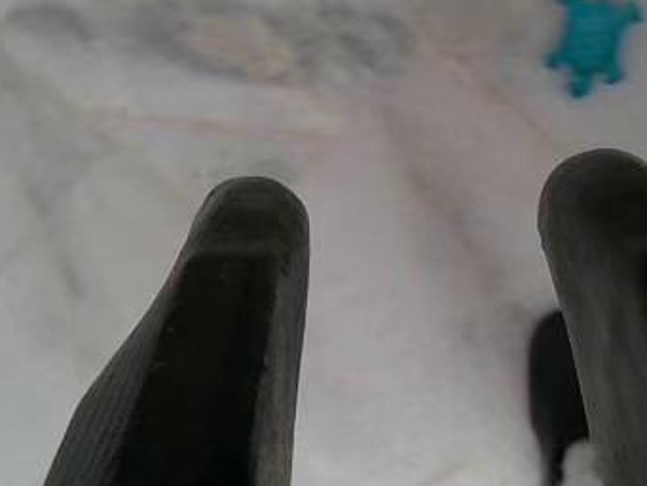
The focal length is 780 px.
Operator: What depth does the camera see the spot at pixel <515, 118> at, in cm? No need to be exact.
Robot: I'd say 64cm.
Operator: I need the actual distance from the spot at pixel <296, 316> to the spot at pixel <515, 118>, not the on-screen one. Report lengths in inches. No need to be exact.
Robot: I get 23in.
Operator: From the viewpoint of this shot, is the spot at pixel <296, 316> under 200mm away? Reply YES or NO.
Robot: YES
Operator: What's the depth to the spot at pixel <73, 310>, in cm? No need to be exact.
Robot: It's 72cm away.
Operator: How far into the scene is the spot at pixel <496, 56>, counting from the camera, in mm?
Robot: Close to 645mm.
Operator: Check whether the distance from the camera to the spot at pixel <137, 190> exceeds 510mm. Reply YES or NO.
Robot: YES
